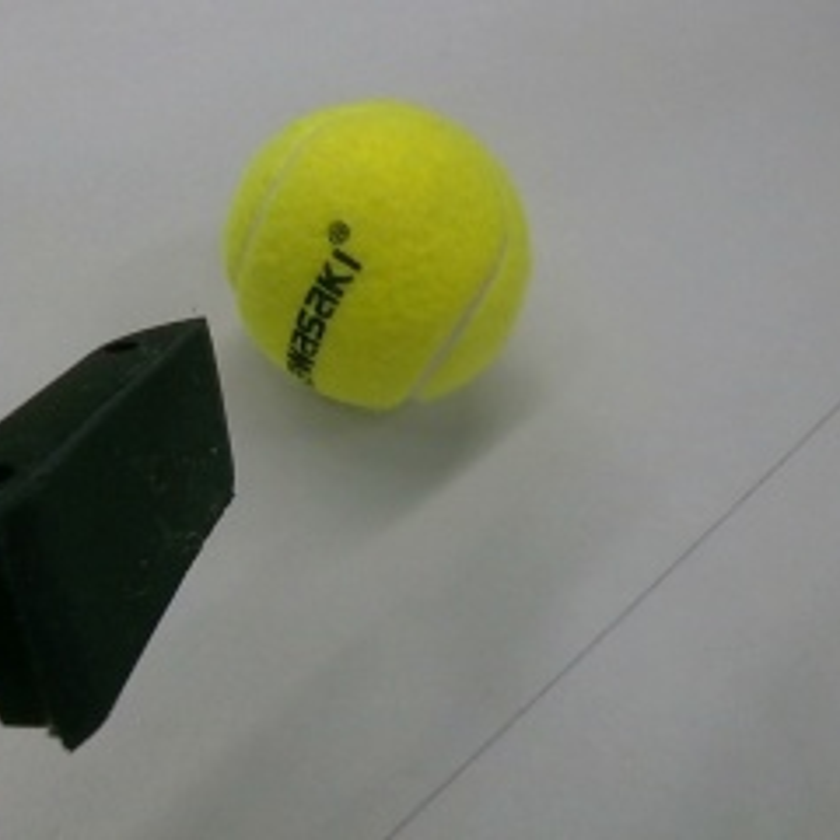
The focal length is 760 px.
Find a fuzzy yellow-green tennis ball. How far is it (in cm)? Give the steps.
Location: (376, 246)
Edges: (376, 103), (376, 407)
Size in pixels = 407 - 103 = 304 px
Physical size ≈ 6.1 cm
Depth = focal length × physical size / size in pixels = 760 × 6.1 / 304 = 15.2 cm
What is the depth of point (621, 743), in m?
0.158
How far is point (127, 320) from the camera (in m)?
0.189
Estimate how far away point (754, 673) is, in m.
0.171
